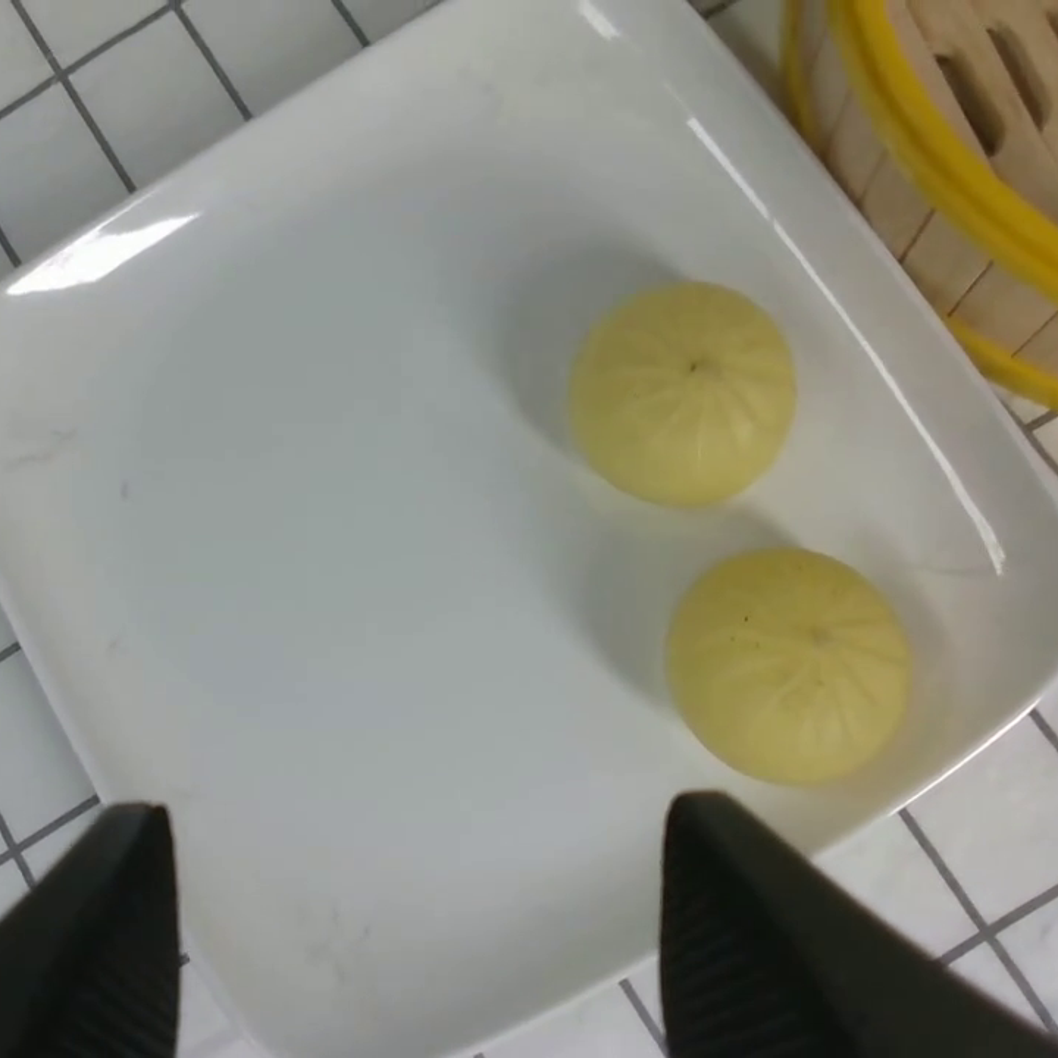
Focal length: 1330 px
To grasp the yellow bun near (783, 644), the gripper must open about 5.6 centimeters.
